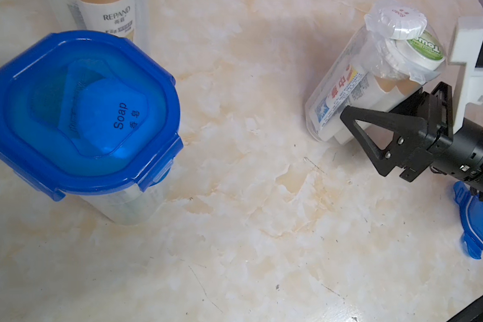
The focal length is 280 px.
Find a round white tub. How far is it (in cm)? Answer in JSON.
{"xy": [395, 18], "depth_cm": 24.1}
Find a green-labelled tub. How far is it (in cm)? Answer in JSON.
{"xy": [426, 47], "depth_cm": 24.3}
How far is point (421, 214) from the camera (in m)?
0.384
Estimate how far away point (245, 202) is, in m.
0.310
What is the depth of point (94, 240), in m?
0.255
